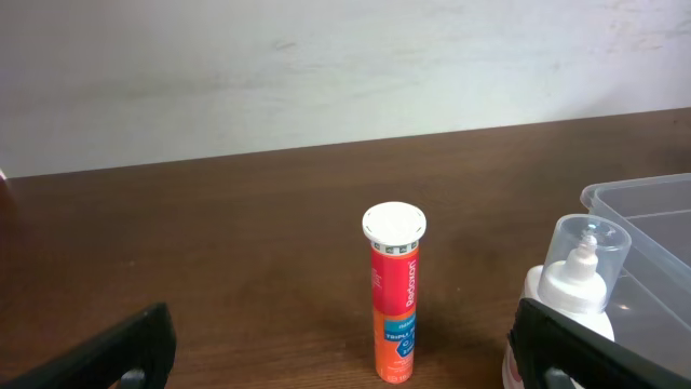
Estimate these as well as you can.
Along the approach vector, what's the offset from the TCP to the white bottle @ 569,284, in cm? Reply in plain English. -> The remaining forward travel before the fingers are even with the white bottle @ 569,284 is 7.6 centimeters.
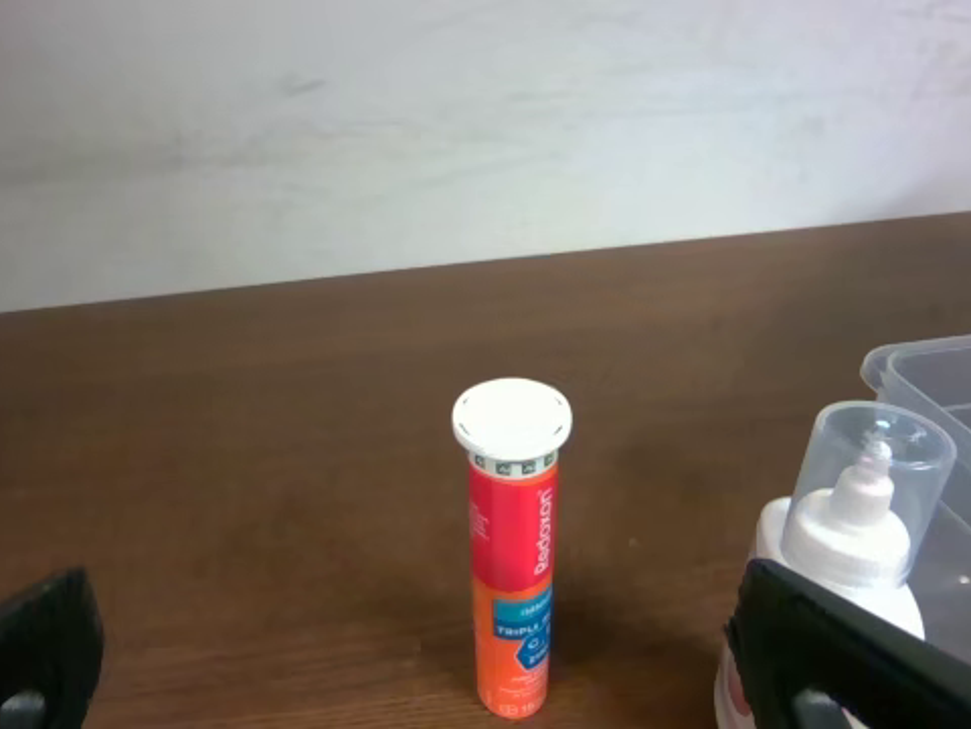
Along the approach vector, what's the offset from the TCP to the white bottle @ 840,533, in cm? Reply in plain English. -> The remaining forward travel before the fingers are even with the white bottle @ 840,533 is 7.6 centimeters.
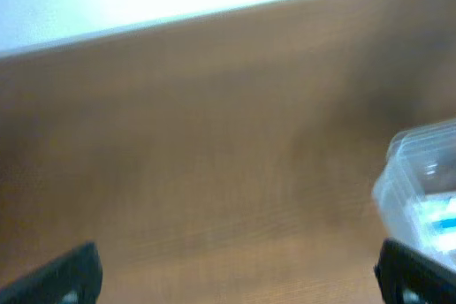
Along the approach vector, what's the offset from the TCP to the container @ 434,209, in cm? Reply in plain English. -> The remaining forward travel before the fingers are even with the container @ 434,209 is 18.6 centimeters.
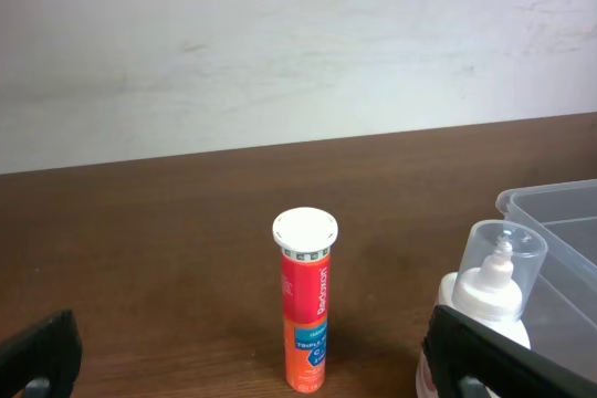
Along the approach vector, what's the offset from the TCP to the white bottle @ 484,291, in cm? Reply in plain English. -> The remaining forward travel before the fingers are even with the white bottle @ 484,291 is 7.6 centimeters.
